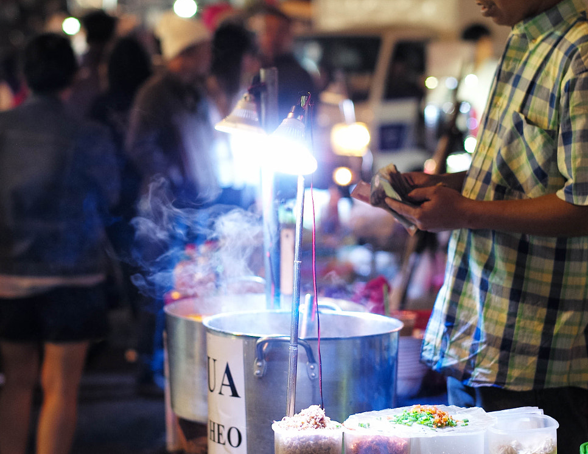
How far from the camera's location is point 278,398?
3.00 metres

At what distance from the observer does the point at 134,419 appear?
7.40 m

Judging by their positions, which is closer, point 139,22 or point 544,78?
point 544,78

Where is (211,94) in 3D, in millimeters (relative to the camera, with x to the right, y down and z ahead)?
(-482, -779, 7122)

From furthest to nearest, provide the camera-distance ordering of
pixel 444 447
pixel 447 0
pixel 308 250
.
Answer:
pixel 447 0 > pixel 308 250 > pixel 444 447

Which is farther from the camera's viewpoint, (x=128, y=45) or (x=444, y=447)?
(x=128, y=45)

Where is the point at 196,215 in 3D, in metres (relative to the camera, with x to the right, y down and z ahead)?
(-0.48, -0.06, 6.07)

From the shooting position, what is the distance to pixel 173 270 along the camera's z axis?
4.79 meters

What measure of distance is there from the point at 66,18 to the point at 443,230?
1828 centimetres

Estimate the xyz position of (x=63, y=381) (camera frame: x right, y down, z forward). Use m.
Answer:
(-1.06, 0.71, 5.61)

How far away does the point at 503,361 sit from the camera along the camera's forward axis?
10.0 ft

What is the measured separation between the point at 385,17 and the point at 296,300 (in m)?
11.4

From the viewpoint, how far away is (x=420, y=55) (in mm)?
13220

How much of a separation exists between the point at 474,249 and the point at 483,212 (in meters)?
0.27

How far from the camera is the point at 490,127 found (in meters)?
3.17

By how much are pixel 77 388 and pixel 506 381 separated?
3.38 meters

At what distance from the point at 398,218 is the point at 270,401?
58cm

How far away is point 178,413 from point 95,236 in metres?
2.03

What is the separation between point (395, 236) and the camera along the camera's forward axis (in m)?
8.49

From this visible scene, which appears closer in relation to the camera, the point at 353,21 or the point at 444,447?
the point at 444,447

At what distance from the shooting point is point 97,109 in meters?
7.92

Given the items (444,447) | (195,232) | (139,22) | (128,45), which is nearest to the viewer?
(444,447)

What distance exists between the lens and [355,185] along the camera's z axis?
312cm
